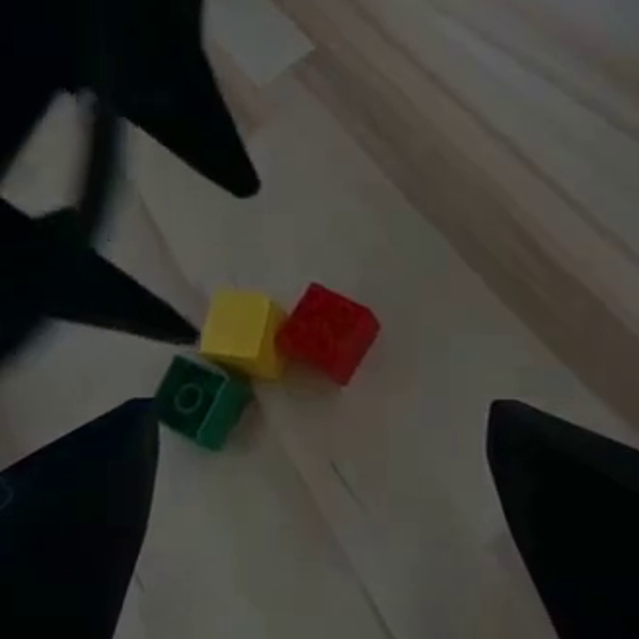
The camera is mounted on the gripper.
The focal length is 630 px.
**Question:** gripper has to go right for the green brick at (x=205, y=396)?
A) No
B) Yes
**Answer:** A)

**Question:** How far is the small red brick at (x=330, y=330) from my fingertips?
A) 9.8 cm
B) 15.9 cm
C) 26.0 cm
**Answer:** B)

**Question:** The green brick at (x=205, y=396) — depth?
A) 27.7 cm
B) 52.7 cm
**Answer:** A)

